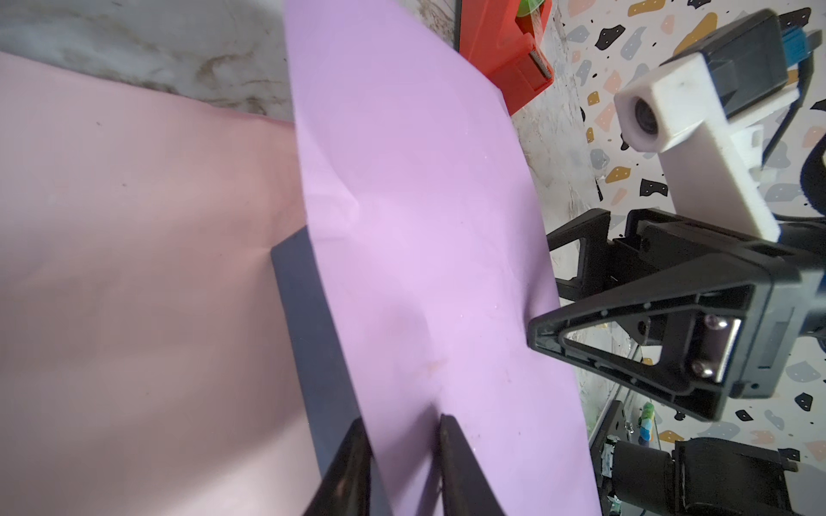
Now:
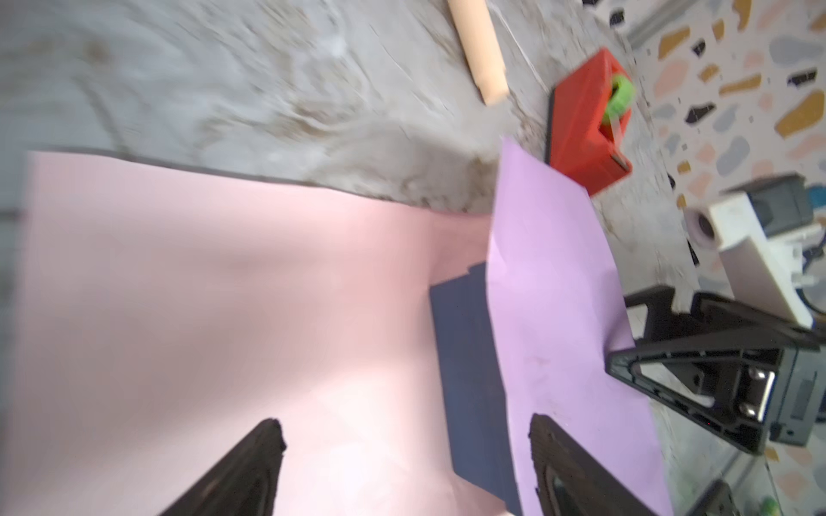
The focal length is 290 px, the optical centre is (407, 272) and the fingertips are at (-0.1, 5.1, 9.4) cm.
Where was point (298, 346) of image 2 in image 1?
out of view
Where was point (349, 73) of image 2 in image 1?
out of view
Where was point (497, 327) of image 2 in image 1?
[338, 315]
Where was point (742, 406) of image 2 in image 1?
[697, 365]
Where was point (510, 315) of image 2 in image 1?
[368, 290]
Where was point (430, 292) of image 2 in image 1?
[272, 260]
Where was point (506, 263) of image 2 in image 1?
[355, 198]
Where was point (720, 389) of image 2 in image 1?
[668, 343]
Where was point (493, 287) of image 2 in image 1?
[332, 245]
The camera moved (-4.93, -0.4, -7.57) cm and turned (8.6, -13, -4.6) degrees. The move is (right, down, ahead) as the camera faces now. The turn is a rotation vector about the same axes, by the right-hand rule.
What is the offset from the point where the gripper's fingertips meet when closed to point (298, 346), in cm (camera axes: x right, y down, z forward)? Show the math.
Match in image 1: out of view, so can't triangulate
Depth by eye ≈ 17.2 cm
Right of the camera ≈ -6.5 cm
Down from the camera ≈ 4.1 cm
From the fingertips = (right, down, depth) - fingertips = (-6.5, 4.1, 17.2) - (-0.1, 5.1, 9.4) = (-6.4, -1.0, 7.8) cm
Between the fingers? no
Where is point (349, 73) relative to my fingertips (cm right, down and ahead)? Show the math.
Match in image 1: out of view, so can't triangulate
Depth by eye ≈ 22.9 cm
Right of the camera ≈ -4.6 cm
Down from the camera ≈ -14.7 cm
From the fingertips = (right, down, depth) - fingertips = (-4.6, -14.7, 22.9) - (-0.1, 5.1, 9.4) = (-4.5, -19.8, 13.5) cm
Between the fingers? no
